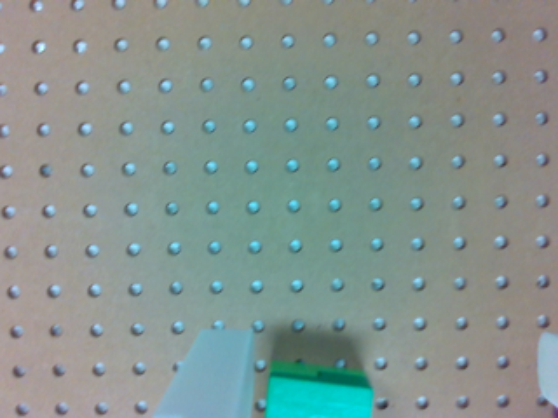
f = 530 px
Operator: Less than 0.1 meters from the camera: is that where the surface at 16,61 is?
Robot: No.
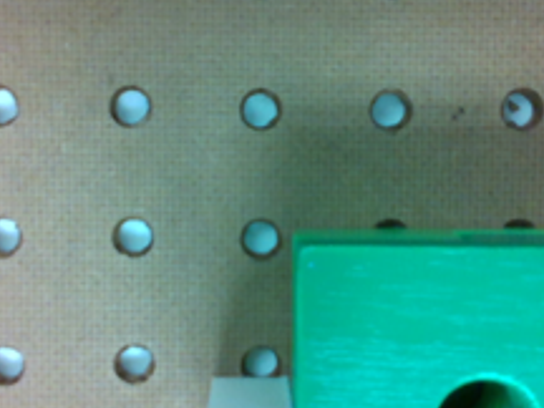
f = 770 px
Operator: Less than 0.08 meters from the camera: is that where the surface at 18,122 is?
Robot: No.
